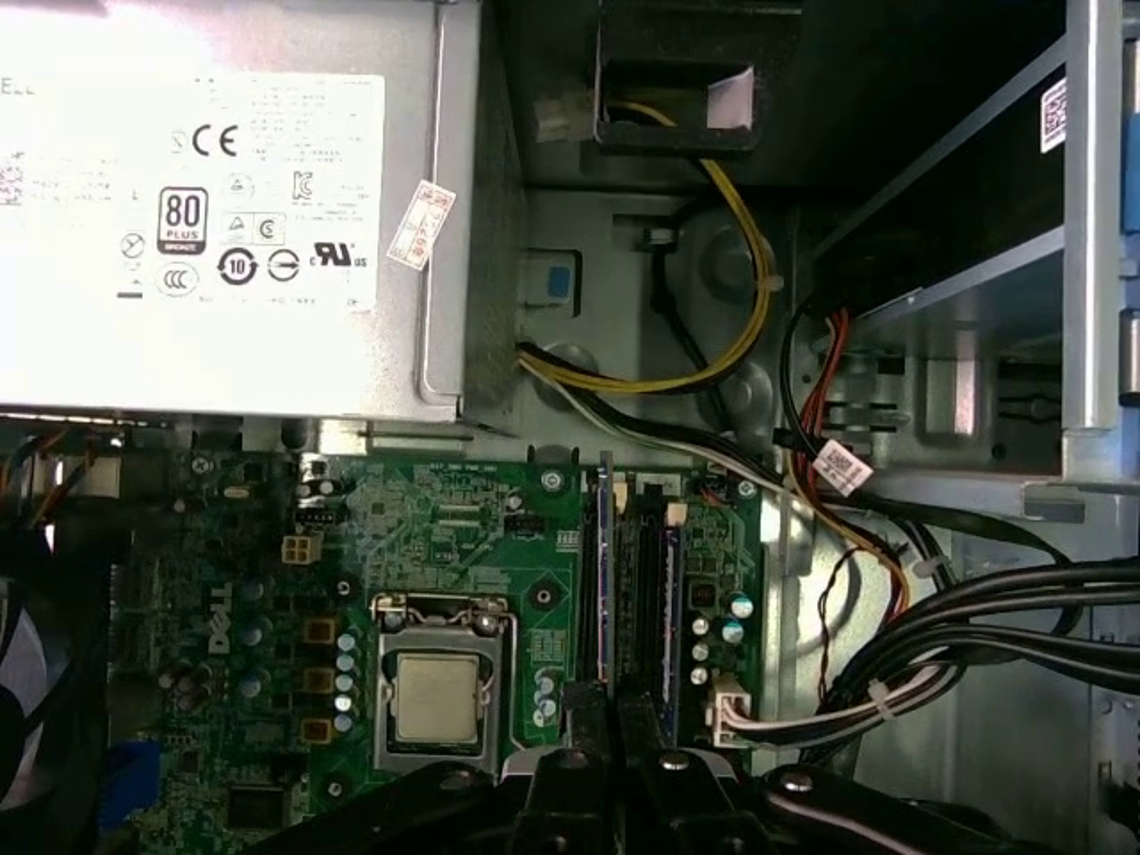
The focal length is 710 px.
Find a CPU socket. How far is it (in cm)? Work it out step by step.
Location: (440, 654)
Endpoints: (378, 683), (510, 683)
Span in pixels = 510 - 378 = 132 px
True span: about 4.8 cm
Distance = focal length * true span / span in pixels = 710 * 4.8 / 132 = 25.8 cm
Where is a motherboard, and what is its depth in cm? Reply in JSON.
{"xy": [333, 624], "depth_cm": 25.7}
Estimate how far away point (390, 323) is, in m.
0.12
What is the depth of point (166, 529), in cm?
26.3
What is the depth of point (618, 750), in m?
0.12
